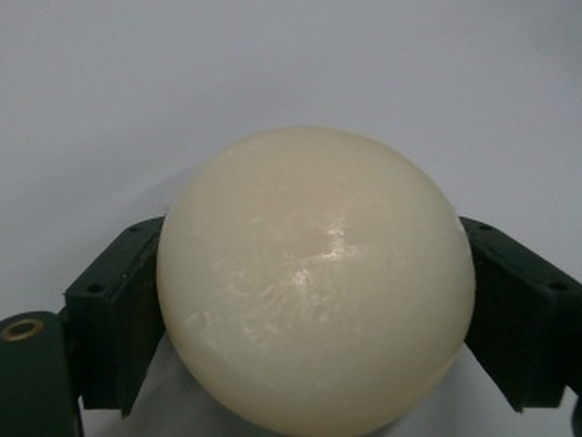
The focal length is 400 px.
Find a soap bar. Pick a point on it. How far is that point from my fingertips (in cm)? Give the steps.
Where the fingertips would meet: pixel (297, 244), depth ≈ 11.4 cm
Soap bar: pixel (315, 277), depth ≈ 6.7 cm
Forward = object depth - fingertip depth = 6.7 - 11.4 = -4.7 cm
Right of the fingertips ≈ -0.1 cm
Down from the fingertips ≈ 0.2 cm
Total distance = √(forward² + right² + down²) = √((-4.7)² + (-0.1)² + 0.2²) = 4.7 cm
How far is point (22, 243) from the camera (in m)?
0.112
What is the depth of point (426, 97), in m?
0.148
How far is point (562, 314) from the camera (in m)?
0.065
